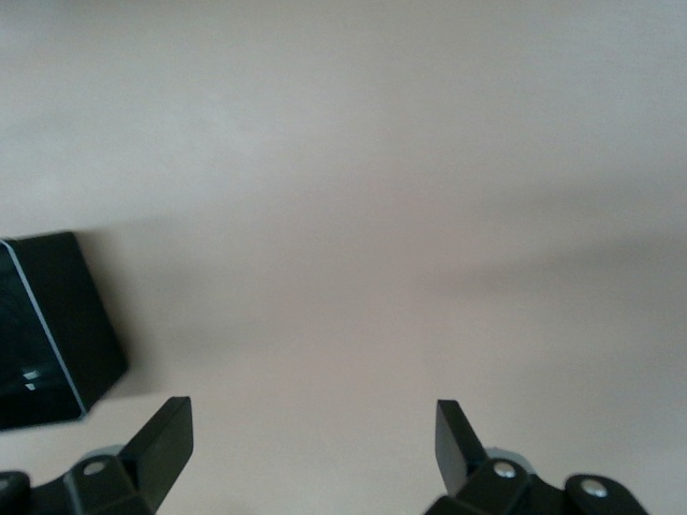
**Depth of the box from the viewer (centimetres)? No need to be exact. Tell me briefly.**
Measured from the camera, the box is 49 cm away.

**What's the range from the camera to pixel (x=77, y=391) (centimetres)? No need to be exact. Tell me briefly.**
The z-distance from the camera to pixel (x=77, y=391) is 50 cm.

